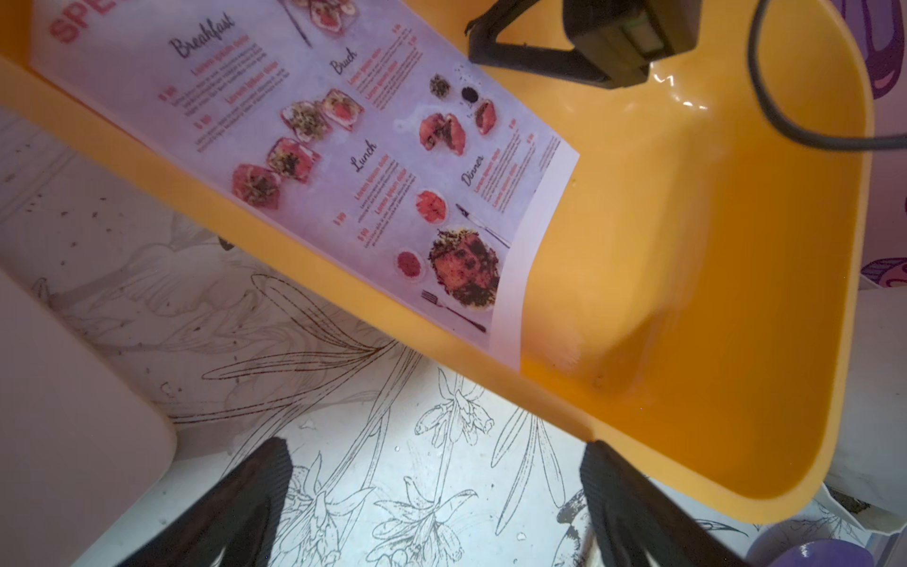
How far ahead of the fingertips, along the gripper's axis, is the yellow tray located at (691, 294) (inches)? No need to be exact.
4in.
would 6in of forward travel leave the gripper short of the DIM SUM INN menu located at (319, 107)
No.
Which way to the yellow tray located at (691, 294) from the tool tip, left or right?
Right.
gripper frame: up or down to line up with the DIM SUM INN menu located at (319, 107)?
Up.
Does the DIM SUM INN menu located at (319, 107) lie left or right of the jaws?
Left.
